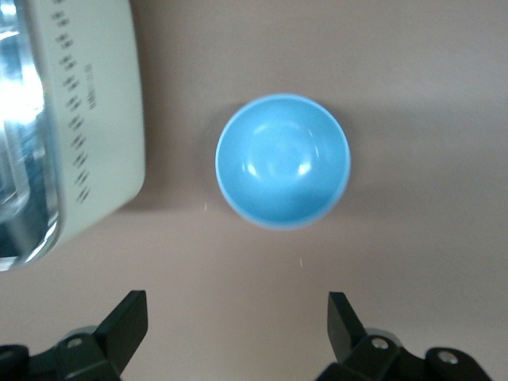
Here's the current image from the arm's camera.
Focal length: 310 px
[request] In the wrist-mounted camera's picture, how far above or below the tool's aim does the blue bowl at <282, 161> appear?
[reply] 0.082 meters up in the tool frame.
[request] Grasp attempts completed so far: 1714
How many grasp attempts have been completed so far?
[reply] 1714 grasp attempts
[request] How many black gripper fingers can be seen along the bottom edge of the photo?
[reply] Two
[request] How far does the arm still need to advance before the fingertips are even with the blue bowl at <282, 161>?
[reply] Around 0.190 meters forward.
[request] how much to nudge the hand left or right for the blue bowl at <282, 161>
[reply] 0.040 meters right, more or less.
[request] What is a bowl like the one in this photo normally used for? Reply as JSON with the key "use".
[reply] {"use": "holding food"}
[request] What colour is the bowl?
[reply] The bowl is blue.
